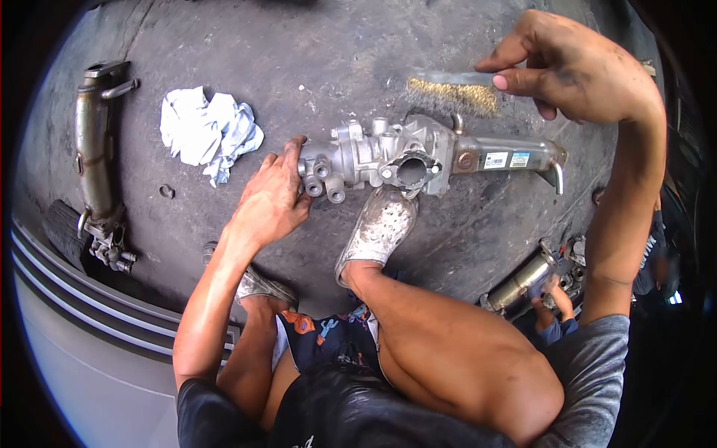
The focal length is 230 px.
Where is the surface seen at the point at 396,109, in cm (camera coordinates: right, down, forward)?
(5.6, -19.6, 33.4)

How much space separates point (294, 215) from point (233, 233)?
8.0cm

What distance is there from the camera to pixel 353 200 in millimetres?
440

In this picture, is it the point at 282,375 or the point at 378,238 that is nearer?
the point at 282,375

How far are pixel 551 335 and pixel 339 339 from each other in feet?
3.105

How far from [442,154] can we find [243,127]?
28.2 cm

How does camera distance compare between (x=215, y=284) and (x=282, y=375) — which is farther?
(x=282, y=375)

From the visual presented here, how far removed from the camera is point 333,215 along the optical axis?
0.456 meters

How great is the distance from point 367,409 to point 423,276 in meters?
0.547

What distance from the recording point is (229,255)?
0.226 m

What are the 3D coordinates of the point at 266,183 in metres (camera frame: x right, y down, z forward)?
(-0.116, -0.056, 0.256)

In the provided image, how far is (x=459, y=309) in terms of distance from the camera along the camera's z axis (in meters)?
0.247

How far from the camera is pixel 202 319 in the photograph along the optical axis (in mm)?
210

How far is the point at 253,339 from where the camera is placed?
0.371 meters

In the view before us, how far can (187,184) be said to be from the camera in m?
0.343

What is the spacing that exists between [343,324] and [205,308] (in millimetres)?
280

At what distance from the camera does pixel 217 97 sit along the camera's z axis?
0.800 feet

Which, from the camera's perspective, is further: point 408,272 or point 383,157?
point 408,272

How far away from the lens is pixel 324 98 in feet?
1.000

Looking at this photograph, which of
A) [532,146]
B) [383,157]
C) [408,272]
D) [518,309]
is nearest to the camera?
[383,157]

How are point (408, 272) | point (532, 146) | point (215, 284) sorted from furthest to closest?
point (408, 272) → point (532, 146) → point (215, 284)

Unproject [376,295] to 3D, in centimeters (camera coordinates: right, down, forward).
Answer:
(2.4, 11.2, 37.9)

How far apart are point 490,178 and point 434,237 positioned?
20.2 cm
